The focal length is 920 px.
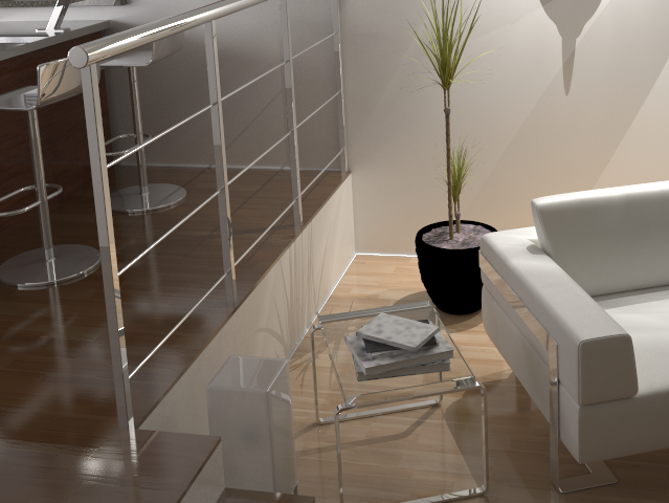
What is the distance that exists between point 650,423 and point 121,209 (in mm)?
2540

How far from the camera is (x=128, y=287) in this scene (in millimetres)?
3529

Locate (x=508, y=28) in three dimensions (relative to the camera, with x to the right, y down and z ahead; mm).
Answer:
(820, -1037, 4199)

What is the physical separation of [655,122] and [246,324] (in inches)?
84.2

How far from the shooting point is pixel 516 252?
325cm

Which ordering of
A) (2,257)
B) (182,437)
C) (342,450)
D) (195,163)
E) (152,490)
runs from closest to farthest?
(152,490), (182,437), (342,450), (2,257), (195,163)

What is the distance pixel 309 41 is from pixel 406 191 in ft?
2.96

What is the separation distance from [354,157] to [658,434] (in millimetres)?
2284

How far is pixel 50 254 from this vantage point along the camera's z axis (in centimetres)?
374

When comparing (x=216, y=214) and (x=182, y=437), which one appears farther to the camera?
(x=216, y=214)

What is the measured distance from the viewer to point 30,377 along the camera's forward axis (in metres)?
2.96

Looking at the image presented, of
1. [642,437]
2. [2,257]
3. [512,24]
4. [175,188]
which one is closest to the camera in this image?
[642,437]

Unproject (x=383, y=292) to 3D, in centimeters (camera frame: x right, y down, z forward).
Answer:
(23, 19, 441)

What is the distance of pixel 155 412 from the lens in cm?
278

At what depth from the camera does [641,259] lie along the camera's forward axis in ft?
10.8

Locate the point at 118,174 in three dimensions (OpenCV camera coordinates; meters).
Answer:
(-1.12, -0.41, 4.88)

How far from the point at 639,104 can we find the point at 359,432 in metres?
2.01

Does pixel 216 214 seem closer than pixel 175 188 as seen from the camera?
Yes

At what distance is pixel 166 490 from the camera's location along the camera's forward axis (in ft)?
7.87

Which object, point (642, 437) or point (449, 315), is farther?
point (449, 315)

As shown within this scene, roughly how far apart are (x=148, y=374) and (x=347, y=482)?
0.73 m

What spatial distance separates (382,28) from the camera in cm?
436

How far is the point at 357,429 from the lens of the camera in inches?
134
